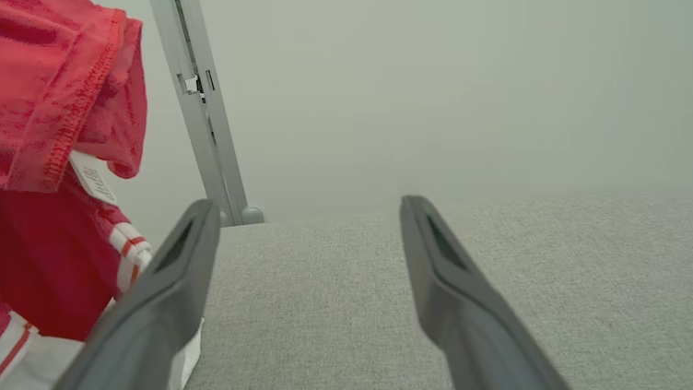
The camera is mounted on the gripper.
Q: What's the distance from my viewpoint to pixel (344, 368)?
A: 30.0 cm
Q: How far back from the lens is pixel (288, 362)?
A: 30.7 cm
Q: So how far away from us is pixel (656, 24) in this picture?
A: 73.8 cm
